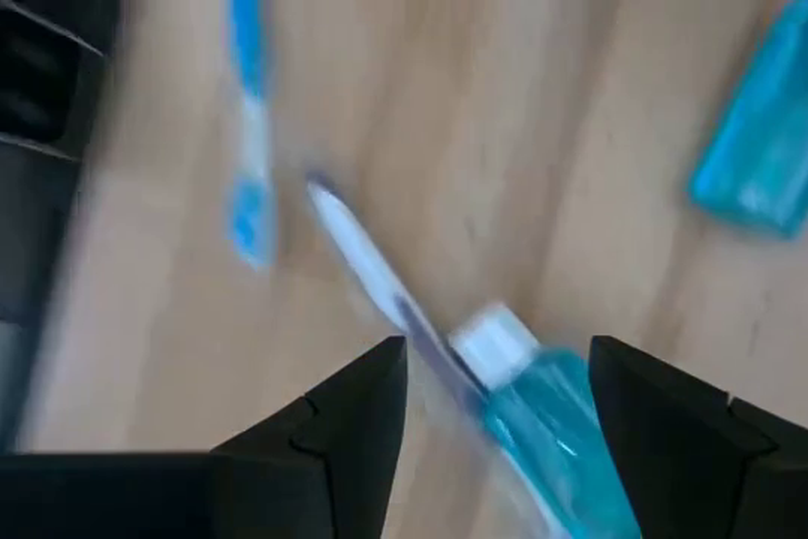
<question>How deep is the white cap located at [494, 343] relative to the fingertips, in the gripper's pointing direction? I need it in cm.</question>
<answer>Approximately 3.7cm</answer>
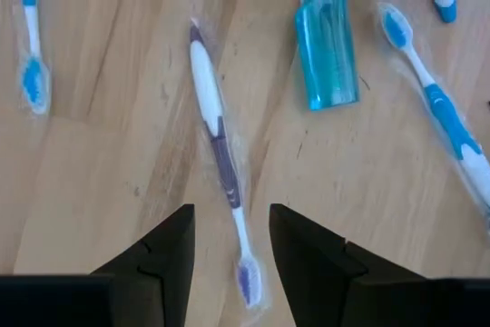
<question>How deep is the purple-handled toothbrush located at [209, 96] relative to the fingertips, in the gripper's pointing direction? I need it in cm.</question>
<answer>Approximately 9.6cm</answer>
